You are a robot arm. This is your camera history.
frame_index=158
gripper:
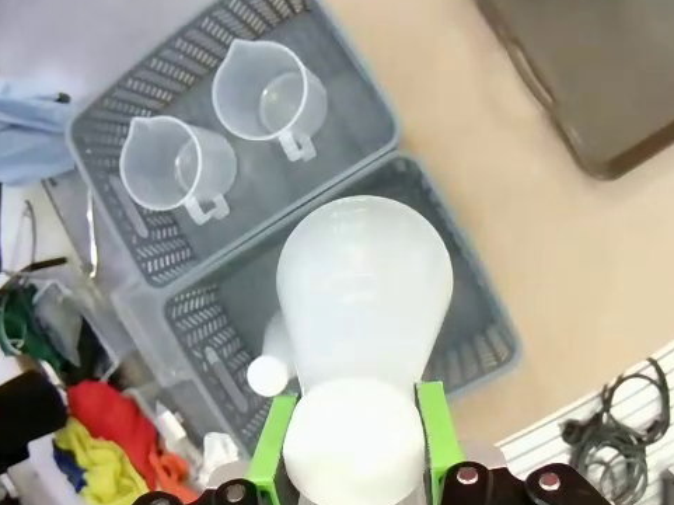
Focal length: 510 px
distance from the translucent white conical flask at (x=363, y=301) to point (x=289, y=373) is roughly 0.322 meters
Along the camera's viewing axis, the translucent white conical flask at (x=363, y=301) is 0.175 meters out.
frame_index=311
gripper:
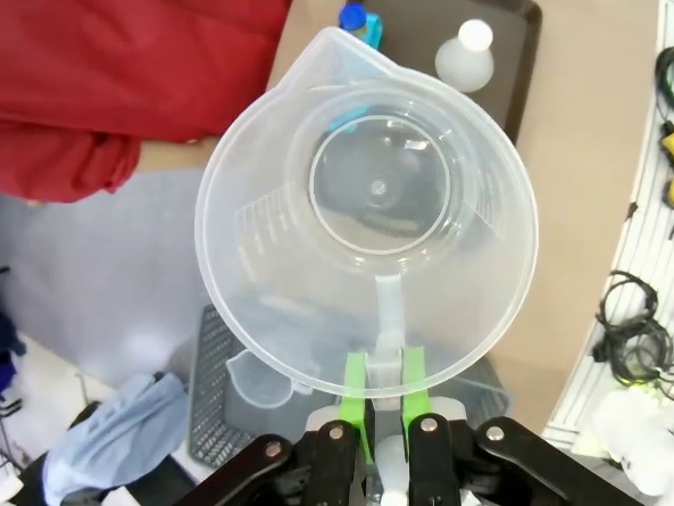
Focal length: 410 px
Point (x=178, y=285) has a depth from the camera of 1.755 meters.
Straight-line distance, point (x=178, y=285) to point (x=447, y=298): 1.777 meters.
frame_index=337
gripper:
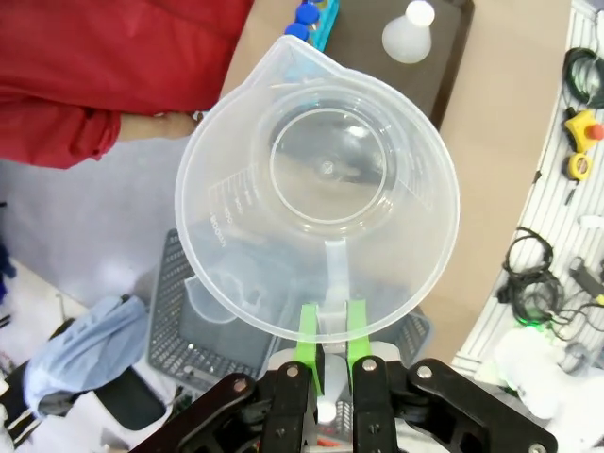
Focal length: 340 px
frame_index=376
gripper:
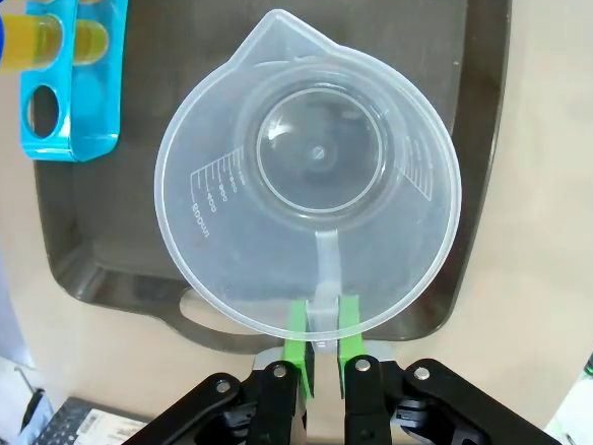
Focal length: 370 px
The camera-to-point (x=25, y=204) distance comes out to 0.243 meters.
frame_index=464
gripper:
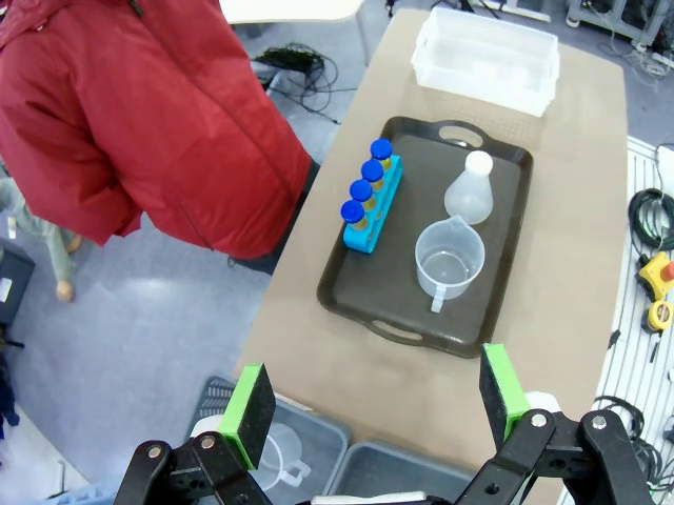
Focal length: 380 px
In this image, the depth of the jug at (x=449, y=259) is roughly 0.618 meters.
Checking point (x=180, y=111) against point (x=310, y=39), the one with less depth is point (x=180, y=111).
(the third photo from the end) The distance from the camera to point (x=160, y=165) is 1.597 meters.
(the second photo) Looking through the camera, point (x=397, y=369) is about 0.124 meters away.
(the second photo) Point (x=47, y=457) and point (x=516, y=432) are 1.869 meters apart.
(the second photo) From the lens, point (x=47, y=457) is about 1.244 meters away.
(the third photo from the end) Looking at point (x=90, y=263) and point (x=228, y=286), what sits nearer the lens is point (x=228, y=286).
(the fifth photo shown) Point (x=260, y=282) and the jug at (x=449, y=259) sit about 1.210 meters from each other.
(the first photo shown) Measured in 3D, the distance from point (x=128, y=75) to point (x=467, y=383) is 0.457 meters.
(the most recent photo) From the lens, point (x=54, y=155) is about 0.403 meters away.
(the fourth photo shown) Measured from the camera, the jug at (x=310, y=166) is 0.208 meters away.
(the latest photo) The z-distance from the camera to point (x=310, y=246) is 0.674 meters.
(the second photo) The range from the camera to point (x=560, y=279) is 0.570 meters.
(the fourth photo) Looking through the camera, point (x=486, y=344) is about 0.276 meters away.
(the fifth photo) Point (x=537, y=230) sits 0.607 meters from the camera.
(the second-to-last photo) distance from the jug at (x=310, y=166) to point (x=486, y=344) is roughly 0.219 meters
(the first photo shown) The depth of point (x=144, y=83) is 0.514 meters.
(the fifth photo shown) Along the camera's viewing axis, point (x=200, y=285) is 1.741 meters out.
